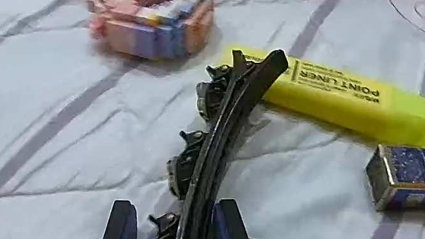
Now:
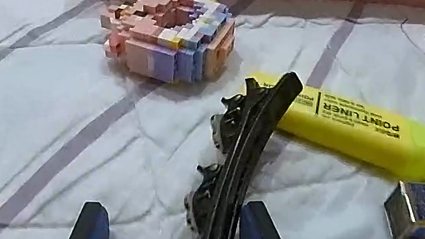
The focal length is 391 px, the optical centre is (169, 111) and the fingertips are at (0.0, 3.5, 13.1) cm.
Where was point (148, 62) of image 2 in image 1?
[130, 40]
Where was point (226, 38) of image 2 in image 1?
[205, 14]
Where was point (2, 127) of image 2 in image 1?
out of view
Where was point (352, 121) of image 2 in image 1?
[329, 87]
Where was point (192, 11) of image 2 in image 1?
out of view
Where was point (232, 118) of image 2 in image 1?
[217, 89]
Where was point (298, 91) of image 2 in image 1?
[284, 67]
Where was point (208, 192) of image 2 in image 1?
[191, 158]
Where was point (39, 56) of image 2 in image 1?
[29, 42]
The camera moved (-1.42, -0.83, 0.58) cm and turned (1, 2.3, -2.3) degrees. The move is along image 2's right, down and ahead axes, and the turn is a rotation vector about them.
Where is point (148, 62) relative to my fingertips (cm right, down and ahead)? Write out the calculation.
Match in image 1: (130, 40)
Lens distortion: small
With the camera's turn undone = (130, 40) rotated by (-1, -2.3, 2.3) degrees = (117, 45)
Parallax in x = 117 - 148 = -31 px
Pixels from centre = 117 - 169 = -52 px
Depth = (focal length * move right - pixels from centre * move ahead) / parallax = (391 * (-1.42) - (-52) * 0.58) / (-31) = (-555.22 - (-30.16)) / (-31) = -525.06 / (-31) = 16.9 cm
Right of the camera = (x - centre x) * depth / focal length = (148 - 169) * 16.9 / 391 = -0.9 cm
Down from the camera = (y - centre y) * depth / focal length = (62 - 111) * 16.9 / 391 = -2.1 cm
Offset = (right, down, depth) - fingertips = (-0.9, -2.1, 16.9) - (0.0, 3.5, 13.1) = (-0.9, -5.6, 3.8) cm
Would the fingertips close on that exact spot? no
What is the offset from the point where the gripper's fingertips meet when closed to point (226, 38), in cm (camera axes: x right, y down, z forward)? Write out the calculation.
Match in image 1: (205, 14)
Lens distortion: small
With the camera's turn undone = (205, 14) rotated by (-1, -2.3, 2.3) degrees = (193, 23)
Parallax in x = 193 - 226 = -33 px
Pixels from centre = 193 - 169 = 24 px
Depth = (focal length * move right - pixels from centre * move ahead) / parallax = (391 * (-1.42) - 24 * 0.58) / (-33) = (-555.22 - 13.92) / (-33) = -569.14 / (-33) = 17.2 cm
Right of the camera = (x - centre x) * depth / focal length = (226 - 169) * 17.2 / 391 = 2.5 cm
Down from the camera = (y - centre y) * depth / focal length = (38 - 111) * 17.2 / 391 = -3.2 cm
Offset = (right, down, depth) - fingertips = (2.5, -3.2, 17.2) - (0.0, 3.5, 13.1) = (2.5, -6.7, 4.1) cm
Would the fingertips close on that exact spot? no
